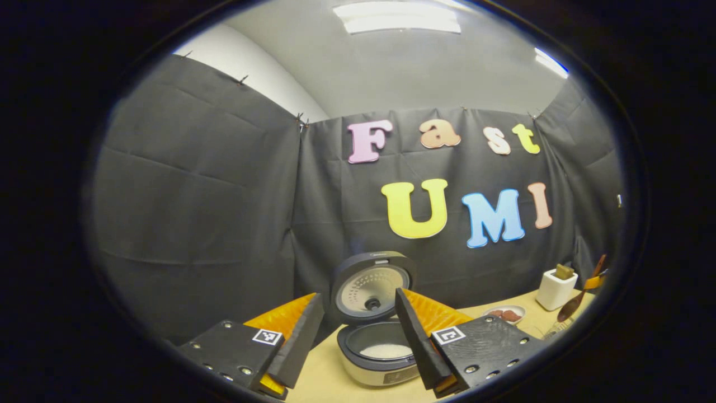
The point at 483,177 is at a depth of 86.5 centimeters.
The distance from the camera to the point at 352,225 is 100.4 centimeters.
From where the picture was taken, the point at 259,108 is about 92.4 centimeters away.
